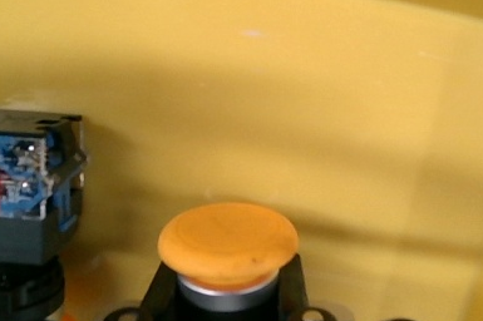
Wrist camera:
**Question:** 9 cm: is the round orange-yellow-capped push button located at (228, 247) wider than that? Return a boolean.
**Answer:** false

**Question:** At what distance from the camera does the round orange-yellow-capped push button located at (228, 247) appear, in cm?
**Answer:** 12.8

